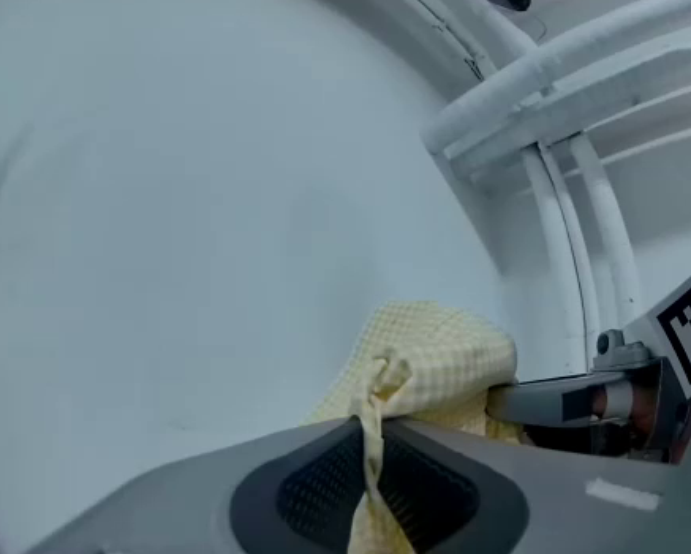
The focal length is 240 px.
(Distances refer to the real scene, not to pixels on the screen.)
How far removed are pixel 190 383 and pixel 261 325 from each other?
15.3 centimetres

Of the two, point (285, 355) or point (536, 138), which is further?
point (536, 138)

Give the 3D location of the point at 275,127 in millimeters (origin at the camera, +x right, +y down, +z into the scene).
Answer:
(-173, -366, 535)

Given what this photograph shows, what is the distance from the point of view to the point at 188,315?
1.152 ft

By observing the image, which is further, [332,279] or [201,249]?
[332,279]

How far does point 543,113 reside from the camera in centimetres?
62.1

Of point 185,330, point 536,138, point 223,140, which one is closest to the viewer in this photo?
point 185,330

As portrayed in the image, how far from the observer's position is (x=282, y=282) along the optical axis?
45.2 centimetres

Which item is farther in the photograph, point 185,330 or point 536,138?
point 536,138

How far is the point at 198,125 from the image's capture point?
16.98 inches

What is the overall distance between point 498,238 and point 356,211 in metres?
0.855

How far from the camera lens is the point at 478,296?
82.2 centimetres

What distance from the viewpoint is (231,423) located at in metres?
0.335

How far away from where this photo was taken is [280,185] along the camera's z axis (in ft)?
1.650

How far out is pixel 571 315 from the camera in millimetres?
554

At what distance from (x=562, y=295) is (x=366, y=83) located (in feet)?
3.449

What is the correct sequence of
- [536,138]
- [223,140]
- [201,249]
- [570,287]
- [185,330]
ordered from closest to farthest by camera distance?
[185,330] < [201,249] < [223,140] < [570,287] < [536,138]

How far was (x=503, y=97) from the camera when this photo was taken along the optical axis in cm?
63.1

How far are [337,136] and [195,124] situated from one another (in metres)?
0.367

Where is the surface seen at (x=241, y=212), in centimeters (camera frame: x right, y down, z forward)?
(-20.1, -12.5, 44.2)

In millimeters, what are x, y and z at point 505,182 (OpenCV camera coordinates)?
(802, -502, 1035)

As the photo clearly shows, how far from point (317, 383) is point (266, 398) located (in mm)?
100

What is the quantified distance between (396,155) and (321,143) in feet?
0.960
